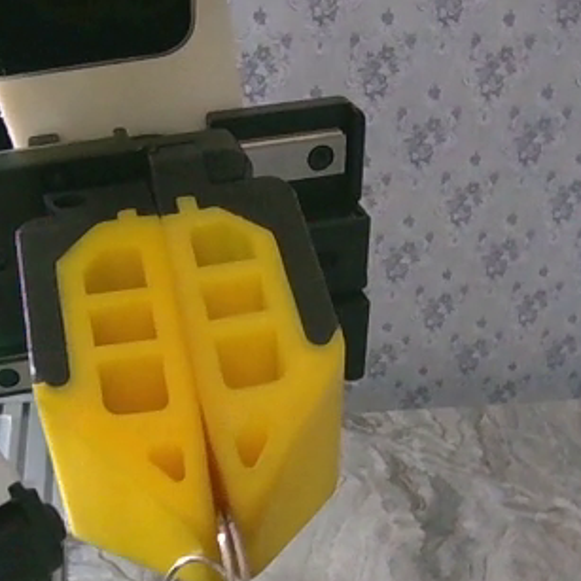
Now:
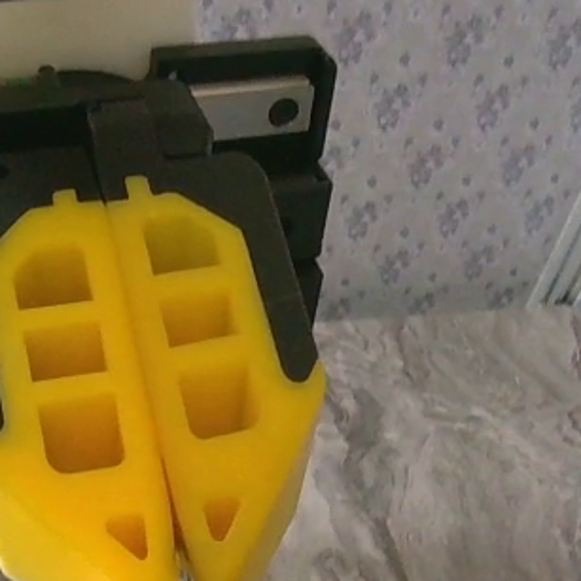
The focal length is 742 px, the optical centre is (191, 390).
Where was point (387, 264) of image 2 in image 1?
[465, 353]
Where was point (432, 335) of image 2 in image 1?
[512, 424]
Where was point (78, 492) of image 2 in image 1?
moved
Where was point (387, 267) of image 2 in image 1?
[465, 356]
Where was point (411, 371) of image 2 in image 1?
[491, 461]
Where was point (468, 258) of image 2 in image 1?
[549, 347]
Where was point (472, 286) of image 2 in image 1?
[555, 376]
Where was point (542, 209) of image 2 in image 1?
out of view
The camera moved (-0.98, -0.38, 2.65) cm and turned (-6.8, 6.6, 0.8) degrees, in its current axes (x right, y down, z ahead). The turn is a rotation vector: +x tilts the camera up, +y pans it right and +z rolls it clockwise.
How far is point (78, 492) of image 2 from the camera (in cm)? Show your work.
Match in image 1: it moved, so can't triangulate
Estimated depth ≈ 9.4 cm
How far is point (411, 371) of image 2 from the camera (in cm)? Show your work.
Match in image 1: (491, 461)
Lens distortion: small
Corrected for the turn = (491, 461) rotated by (6.8, -6.6, -0.8) degrees = (395, 368)
Parallax in x = 395 − 411 = -16 px
Pixels from centre = 395 − 191 = 204 px
Depth = (focal length × move right − pixels from centre × move ahead) / parallax = (742 × (-0.98) − 204 × 2.65) / (-16) = (-727.16 − 540.6) / (-16) = -1267.76 / (-16) = 79.2 cm
